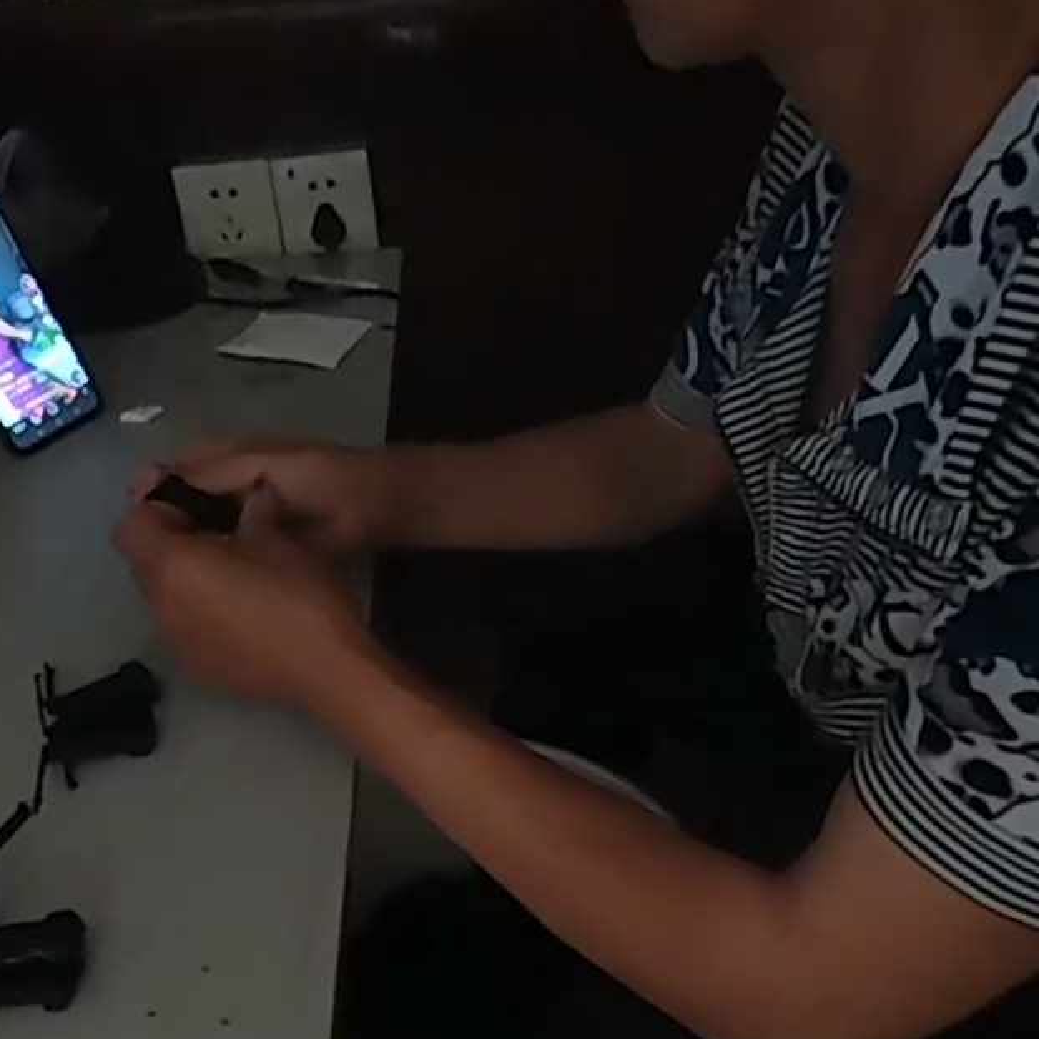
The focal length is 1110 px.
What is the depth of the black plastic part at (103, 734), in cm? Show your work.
Opposite edges: (39, 671), (38, 809)
Actual span ≈ 6.1 cm
Apparent span = sqrt((39 - 38)^2 + (809 - 671)^2) = 138 px
Distance from the camera = focal length * actual span / apparent span = 1110 * 6.1 / 138 = 49.1 cm
